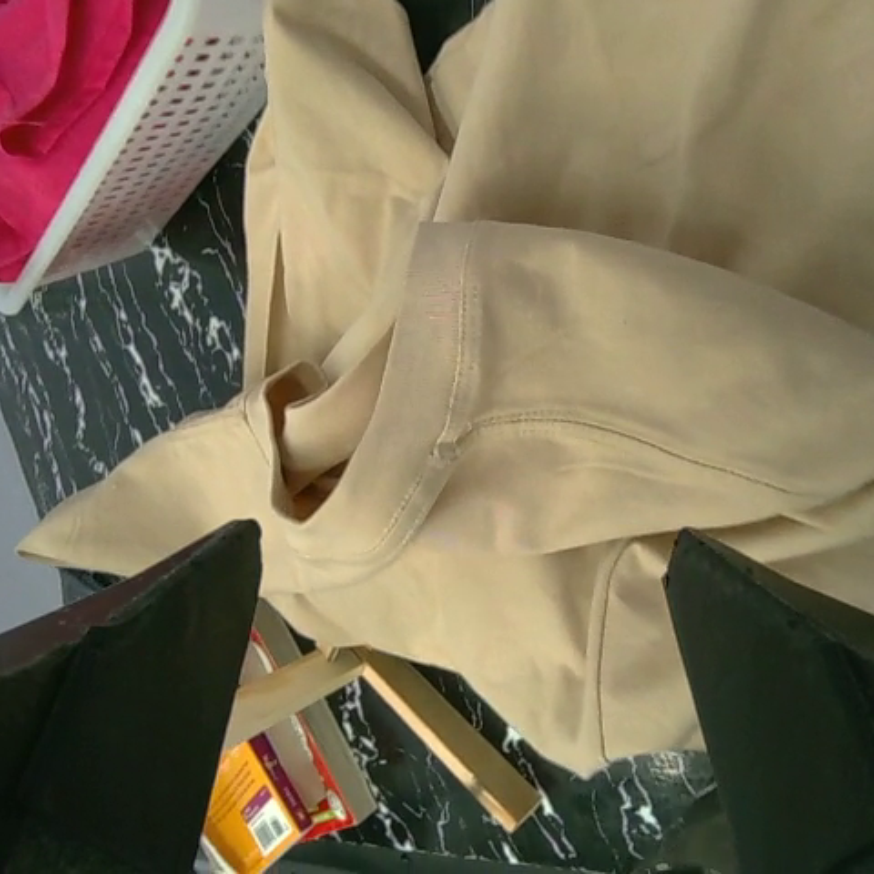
Advance the TCP 20 centimetres along its approach direction: would it remain short of the beige cloth t-shirt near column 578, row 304? True or false?

false

Are the gripper fingertips closer than 20 centimetres to the red cloth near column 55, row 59? True or false?

false

Does the beige cloth t-shirt lie left or right of the jaws? Tell me briefly.

Right!

